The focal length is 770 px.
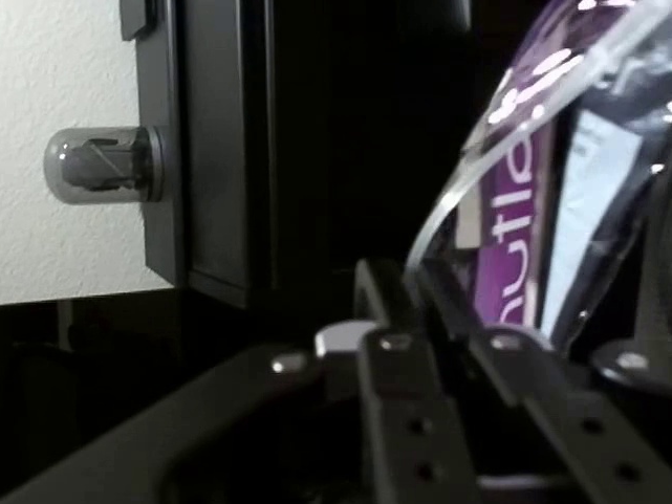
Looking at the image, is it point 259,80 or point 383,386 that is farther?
point 259,80

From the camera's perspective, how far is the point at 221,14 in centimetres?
101.1

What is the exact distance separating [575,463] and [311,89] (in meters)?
0.98

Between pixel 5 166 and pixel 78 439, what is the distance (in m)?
0.57

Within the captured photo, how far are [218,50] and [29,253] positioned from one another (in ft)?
1.70

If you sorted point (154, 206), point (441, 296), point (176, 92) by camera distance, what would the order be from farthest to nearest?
point (154, 206)
point (176, 92)
point (441, 296)

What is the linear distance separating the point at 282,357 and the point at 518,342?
4.1 centimetres

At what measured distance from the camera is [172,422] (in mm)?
105

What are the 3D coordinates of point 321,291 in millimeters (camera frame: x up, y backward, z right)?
(-58, -1122, -23)

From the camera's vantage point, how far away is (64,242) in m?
1.30

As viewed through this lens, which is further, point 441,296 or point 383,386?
point 441,296

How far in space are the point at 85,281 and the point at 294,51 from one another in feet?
1.92

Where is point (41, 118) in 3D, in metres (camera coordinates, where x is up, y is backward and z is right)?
(0.223, -1.248, -0.493)

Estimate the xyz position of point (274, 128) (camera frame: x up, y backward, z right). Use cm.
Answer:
(16.5, -101.9, -8.4)

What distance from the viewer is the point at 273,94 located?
1.01 meters

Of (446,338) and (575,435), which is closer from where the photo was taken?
(575,435)

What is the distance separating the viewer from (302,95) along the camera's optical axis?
1034 mm

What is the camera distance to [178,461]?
0.319 feet

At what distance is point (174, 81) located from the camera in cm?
112.4

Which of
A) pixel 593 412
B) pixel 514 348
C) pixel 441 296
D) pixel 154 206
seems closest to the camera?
pixel 593 412

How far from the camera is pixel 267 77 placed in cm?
101.0

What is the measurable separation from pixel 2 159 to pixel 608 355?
1.26 metres

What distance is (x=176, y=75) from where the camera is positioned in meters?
1.12
